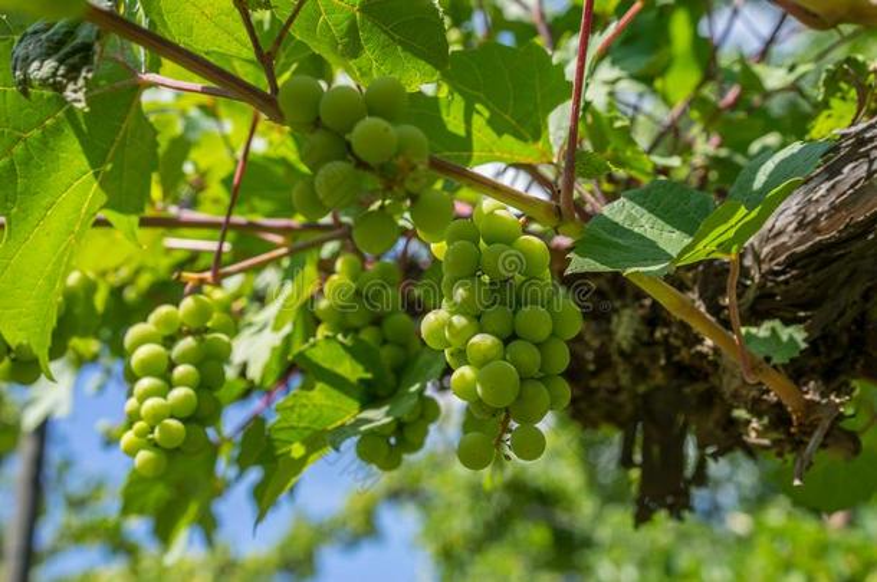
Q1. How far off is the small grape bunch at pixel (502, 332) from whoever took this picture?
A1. Approximately 21.2 inches.

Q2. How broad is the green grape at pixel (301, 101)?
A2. 0.7 inches

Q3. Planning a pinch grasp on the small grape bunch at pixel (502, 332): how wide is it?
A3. Around 2.3 inches across.

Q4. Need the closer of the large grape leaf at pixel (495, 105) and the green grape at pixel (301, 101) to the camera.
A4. It looks like the green grape is nearer.

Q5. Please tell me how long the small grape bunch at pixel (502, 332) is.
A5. I make the small grape bunch at pixel (502, 332) about 3.8 inches.

